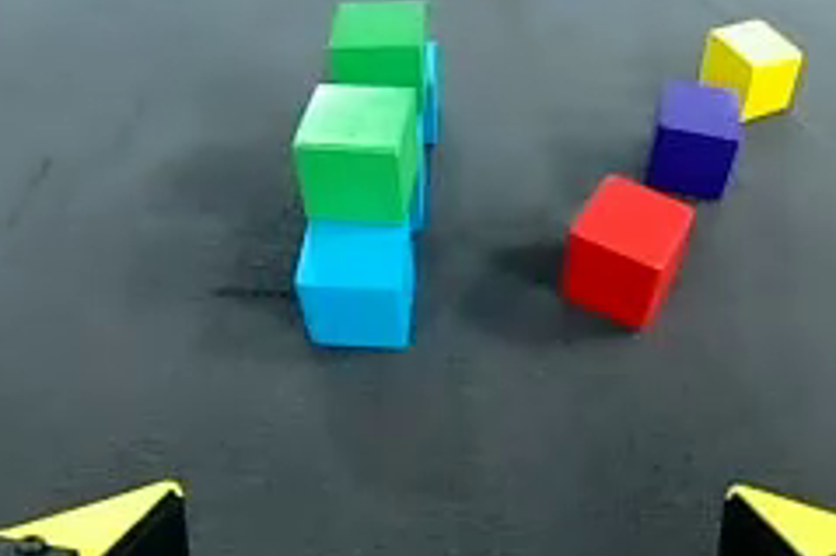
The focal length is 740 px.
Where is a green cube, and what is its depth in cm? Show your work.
Location: (358, 145)
Edges: (356, 89), (356, 222)
Span in pixels = 222 - 89 = 133 px
Actual span ≈ 3.8 cm
Depth = focal length · actual span / span in pixels = 740 · 3.8 / 133 = 21.1 cm
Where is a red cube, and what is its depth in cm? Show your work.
Location: (631, 232)
Edges: (596, 313), (651, 188)
Span in pixels = √((651 - 596)² + (313 - 188)²) = 137 px
Actual span ≈ 4.2 cm
Depth = focal length · actual span / span in pixels = 740 · 4.2 / 137 = 22.7 cm
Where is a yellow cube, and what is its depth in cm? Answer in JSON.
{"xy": [753, 64], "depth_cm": 27.5}
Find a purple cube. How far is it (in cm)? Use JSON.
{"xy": [701, 117], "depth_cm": 25.0}
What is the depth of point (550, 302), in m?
0.234
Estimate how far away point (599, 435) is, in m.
0.201
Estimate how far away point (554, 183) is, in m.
0.271
